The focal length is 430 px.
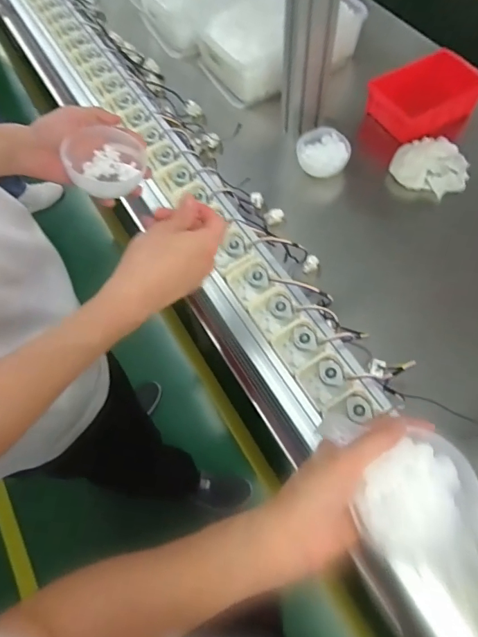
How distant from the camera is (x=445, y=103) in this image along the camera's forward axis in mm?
808

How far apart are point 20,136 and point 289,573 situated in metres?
0.517

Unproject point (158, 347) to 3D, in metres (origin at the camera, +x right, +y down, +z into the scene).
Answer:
(-0.257, 0.089, 1.389)

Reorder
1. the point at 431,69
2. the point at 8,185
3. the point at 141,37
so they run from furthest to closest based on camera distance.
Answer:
the point at 8,185 > the point at 141,37 > the point at 431,69

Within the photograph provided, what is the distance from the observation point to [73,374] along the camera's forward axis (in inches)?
13.19

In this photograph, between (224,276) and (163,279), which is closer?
(163,279)

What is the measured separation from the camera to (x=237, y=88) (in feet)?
2.857

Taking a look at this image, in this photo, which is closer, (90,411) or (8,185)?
(90,411)

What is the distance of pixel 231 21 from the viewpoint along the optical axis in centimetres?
89.6

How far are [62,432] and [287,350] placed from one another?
1.054 ft

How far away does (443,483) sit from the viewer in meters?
0.344

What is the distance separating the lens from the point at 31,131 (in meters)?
0.498

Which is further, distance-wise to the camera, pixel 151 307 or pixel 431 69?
pixel 431 69

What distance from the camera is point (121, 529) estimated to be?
81.8 centimetres

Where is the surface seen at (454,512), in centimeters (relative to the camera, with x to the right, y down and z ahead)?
(16.4, 14.7, 33.8)

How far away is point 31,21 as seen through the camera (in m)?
0.841

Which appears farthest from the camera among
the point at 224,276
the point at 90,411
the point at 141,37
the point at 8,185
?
the point at 8,185

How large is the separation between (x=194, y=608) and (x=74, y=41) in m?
0.895

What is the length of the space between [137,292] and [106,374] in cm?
33.8

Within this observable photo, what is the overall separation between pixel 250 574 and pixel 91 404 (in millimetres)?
378

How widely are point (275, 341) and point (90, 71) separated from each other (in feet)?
1.995

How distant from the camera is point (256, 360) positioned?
1.767 feet

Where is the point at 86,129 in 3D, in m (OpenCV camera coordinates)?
(-0.188, -0.233, 0.522)
